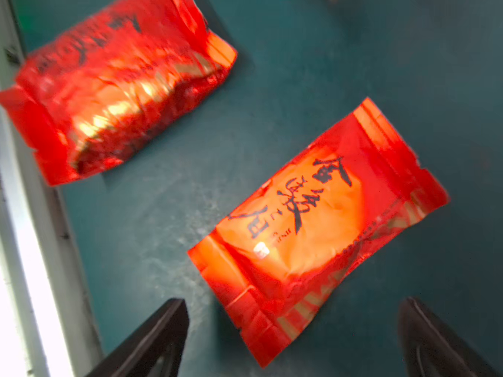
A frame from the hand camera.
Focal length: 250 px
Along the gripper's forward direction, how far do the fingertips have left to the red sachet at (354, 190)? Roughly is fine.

Roughly 3 cm ahead of the tips.

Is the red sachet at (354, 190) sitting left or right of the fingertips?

Should be right.

